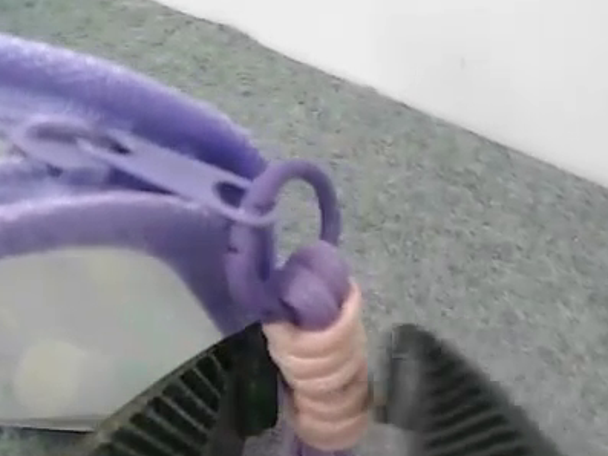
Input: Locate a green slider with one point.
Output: No green slider visible.
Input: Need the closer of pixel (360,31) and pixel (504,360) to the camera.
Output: Pixel (504,360).
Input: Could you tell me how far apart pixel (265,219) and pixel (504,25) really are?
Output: About 34 cm.
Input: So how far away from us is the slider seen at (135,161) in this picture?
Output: About 10 cm.
